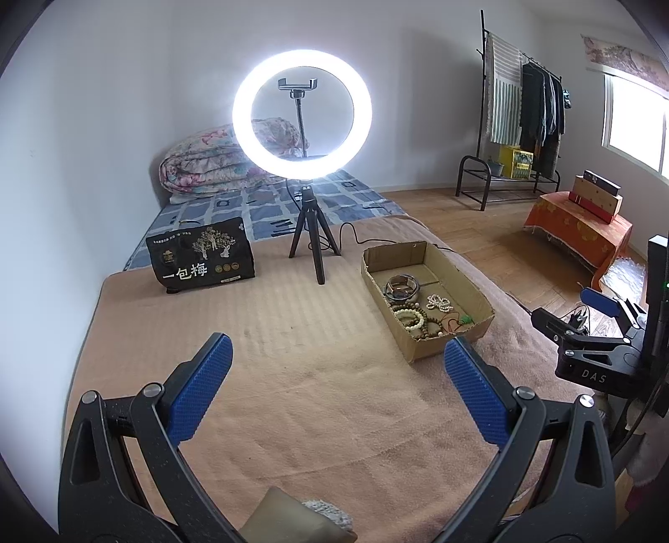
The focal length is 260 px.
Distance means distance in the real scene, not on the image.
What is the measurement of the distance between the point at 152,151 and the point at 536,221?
2287mm

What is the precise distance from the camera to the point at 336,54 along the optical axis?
1300 millimetres

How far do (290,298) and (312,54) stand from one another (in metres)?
0.471

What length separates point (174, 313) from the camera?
0.464 metres

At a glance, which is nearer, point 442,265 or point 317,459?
point 317,459

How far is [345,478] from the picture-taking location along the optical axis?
232 millimetres

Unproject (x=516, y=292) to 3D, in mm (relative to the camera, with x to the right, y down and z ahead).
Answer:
(832, 131, 969)

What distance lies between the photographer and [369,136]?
68.02 inches

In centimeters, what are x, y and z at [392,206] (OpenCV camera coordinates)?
(21.3, -21.3, 92.7)

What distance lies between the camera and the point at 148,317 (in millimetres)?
447

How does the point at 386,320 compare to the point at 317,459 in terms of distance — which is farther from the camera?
the point at 386,320

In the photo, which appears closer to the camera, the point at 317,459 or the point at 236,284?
the point at 317,459

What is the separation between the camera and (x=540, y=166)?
177.2 cm

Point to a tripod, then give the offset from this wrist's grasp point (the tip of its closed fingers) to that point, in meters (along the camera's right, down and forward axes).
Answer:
(315, 239), offset (-0.042, -0.086, 0.411)

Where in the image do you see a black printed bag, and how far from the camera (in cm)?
(201, 260), 51.2 cm

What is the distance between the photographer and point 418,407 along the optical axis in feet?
1.020

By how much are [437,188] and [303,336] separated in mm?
2130

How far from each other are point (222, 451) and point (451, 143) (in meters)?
2.443

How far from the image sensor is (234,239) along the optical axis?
51.7cm
